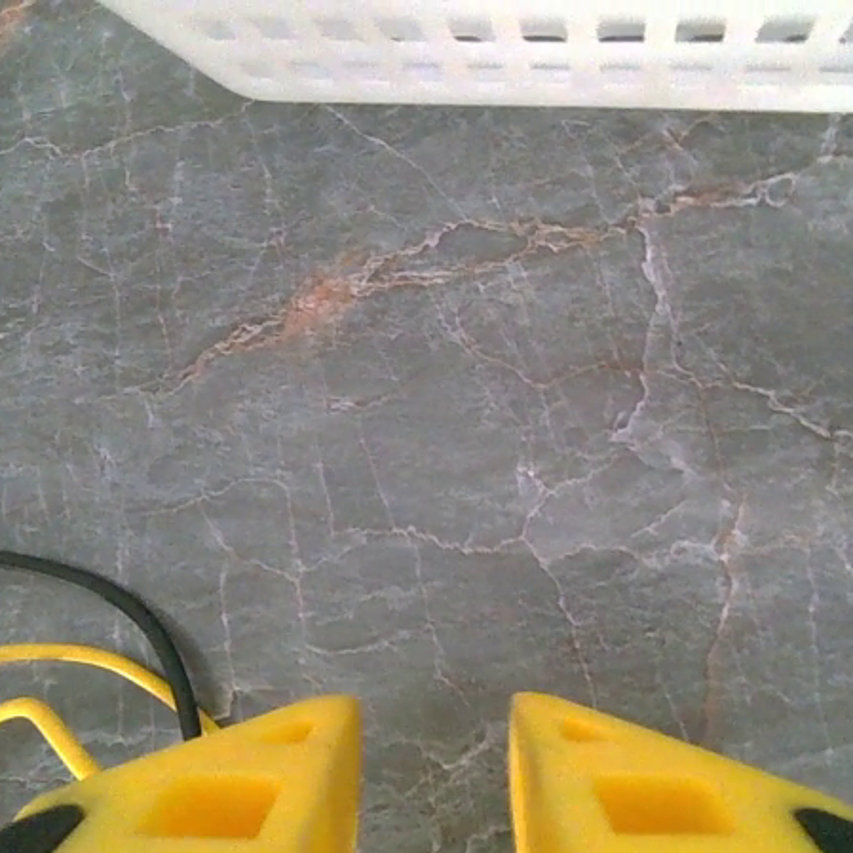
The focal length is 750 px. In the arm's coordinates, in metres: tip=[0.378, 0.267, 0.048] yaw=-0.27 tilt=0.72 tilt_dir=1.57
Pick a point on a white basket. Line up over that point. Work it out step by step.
White basket: at (751, 56)
Going straight down, the gripper lands at: (478, 706)
Offset right in the image ≈ 0.046 m
Offset up in the image ≈ 0.092 m
Image right, in the arm's axes = (cos(yaw), sin(yaw)) = (cos(-0.27), sin(-0.27)) = (0.964, -0.267)
Image up, in the arm's axes = (-sin(yaw), cos(yaw)) = (0.267, 0.964)
Move = offset right × image right + offset up × image up = 0.046 × (0.964, -0.267) + 0.092 × (0.267, 0.964) = (0.069, 0.076) m
Goal = tip + move = (0.378, 0.267) + (0.069, 0.076) = (0.447, 0.343) m
Distance to move = √(0.069² + 0.076²) = 0.103 m
Lined up before the move (within 0.02 m)? 0.103 ≥ 0.02, so no
